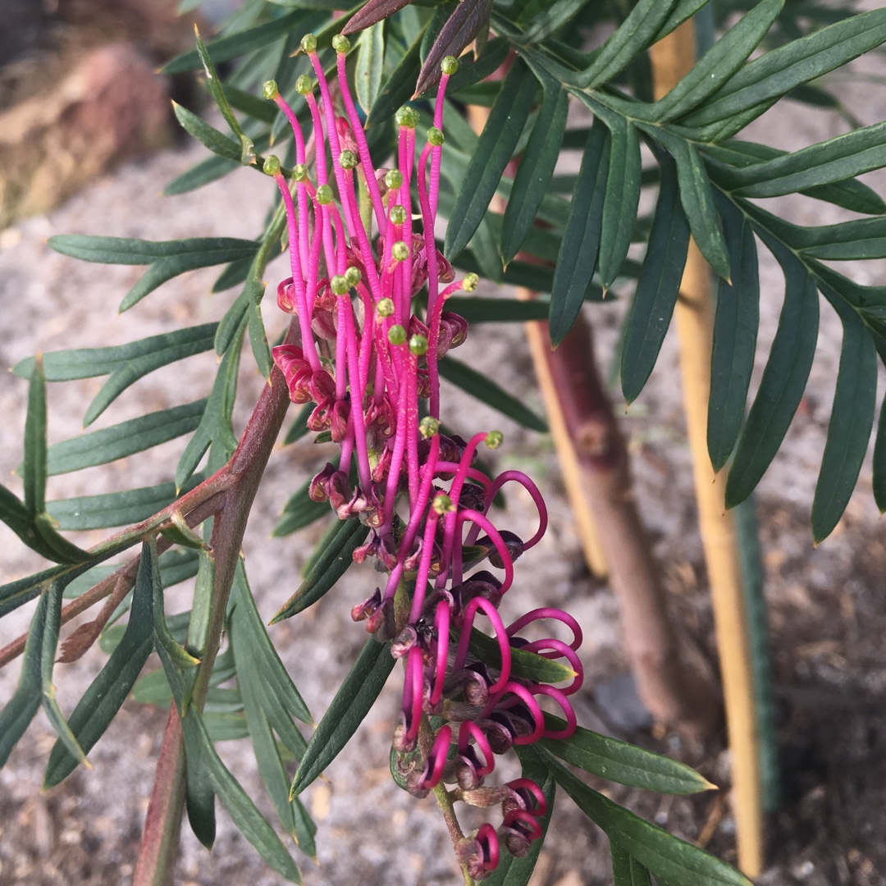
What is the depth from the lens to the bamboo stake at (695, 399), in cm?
25.4
